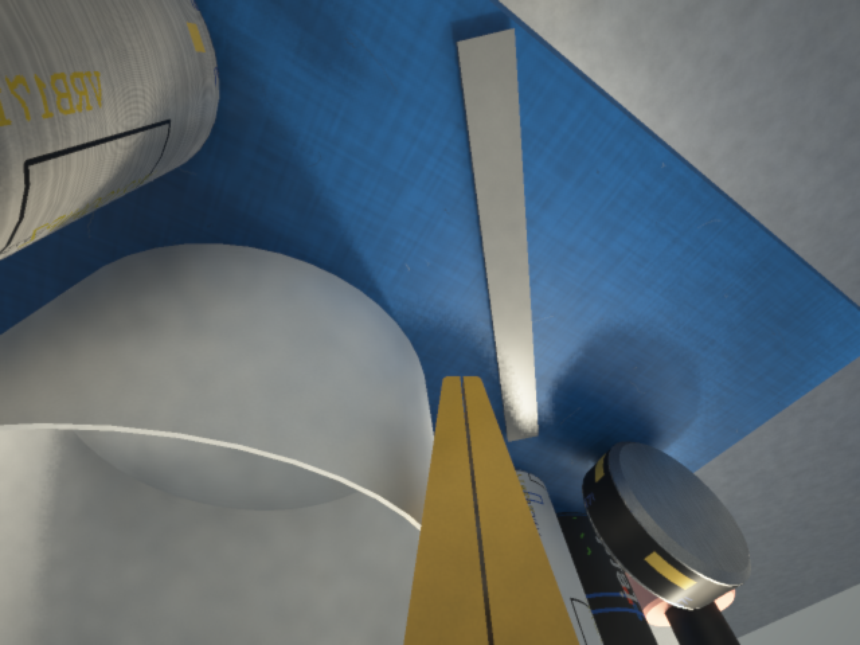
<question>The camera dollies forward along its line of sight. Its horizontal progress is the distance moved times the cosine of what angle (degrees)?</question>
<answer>56°</answer>
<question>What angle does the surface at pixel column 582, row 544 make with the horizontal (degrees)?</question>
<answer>90°</answer>
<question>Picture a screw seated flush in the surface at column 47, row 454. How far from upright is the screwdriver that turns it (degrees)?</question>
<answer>88°</answer>
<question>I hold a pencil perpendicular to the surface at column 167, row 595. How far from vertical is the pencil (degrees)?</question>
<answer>89°</answer>
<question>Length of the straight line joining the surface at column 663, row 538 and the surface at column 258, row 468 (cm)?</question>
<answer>22 centimeters</answer>
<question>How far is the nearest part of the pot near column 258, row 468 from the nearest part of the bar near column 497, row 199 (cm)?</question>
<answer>4 centimeters</answer>
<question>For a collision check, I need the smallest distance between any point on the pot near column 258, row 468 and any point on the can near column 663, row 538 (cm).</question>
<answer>10 centimeters</answer>
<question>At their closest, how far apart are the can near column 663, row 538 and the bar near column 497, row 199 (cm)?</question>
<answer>4 centimeters</answer>
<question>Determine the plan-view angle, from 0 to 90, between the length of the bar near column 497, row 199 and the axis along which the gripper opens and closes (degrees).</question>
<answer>79°</answer>
